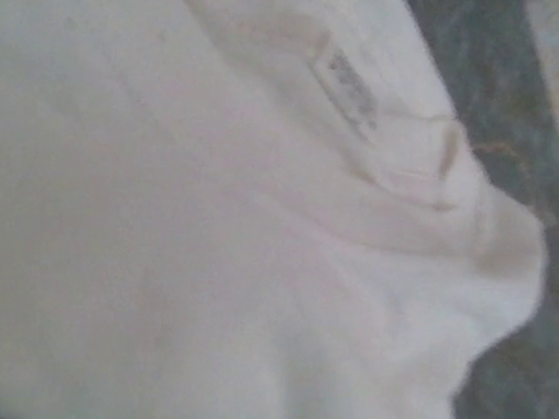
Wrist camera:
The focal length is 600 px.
Query: Along the viewing direction, how far away is point x=266, y=342, in millimeters? A rough figure will do. Leave out the unit.
Result: 151
Query: depth of point x=69, y=75
(Unit: millimeters) A rough figure will do. Leave out the unit.
Result: 154
Query: Estimate depth: point x=429, y=29. (Unit: millimeters) A rough figure will do. Leave out the unit.
Result: 284
Query: Say the depth of point x=76, y=327. (Unit: millimeters) A rough figure will do. Leave out the unit.
Result: 147
Query: At what distance from the camera does point x=152, y=257 appear, in millimeters? A rough figure will do. Leave out the unit.
Result: 148
Query: How much is the distance from point x=266, y=342 to point x=69, y=75, in millimeters? A rough figure will do. Leave out the unit.
Result: 86
Query: Tell me if point x=388, y=378 is beyond 400 mm from the camera.
Result: nope
